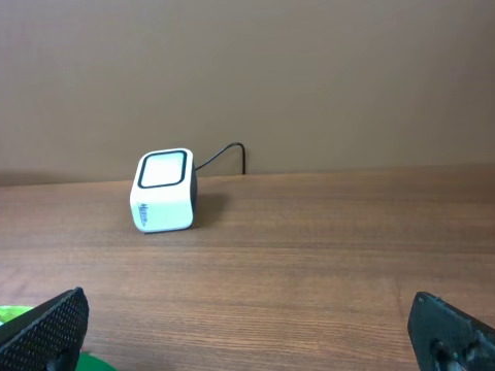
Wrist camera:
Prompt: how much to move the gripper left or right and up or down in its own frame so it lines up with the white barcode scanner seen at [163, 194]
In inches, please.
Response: left by 4.9, down by 5.5

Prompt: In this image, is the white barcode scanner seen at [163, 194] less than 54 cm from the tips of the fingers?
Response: Yes.

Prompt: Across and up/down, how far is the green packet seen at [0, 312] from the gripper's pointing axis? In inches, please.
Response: left by 9.9, down by 7.3

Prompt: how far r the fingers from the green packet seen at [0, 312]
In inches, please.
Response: 14.1

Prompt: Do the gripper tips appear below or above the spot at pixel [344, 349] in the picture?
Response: Above.

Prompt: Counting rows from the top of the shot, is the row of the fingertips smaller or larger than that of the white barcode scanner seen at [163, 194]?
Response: Larger.

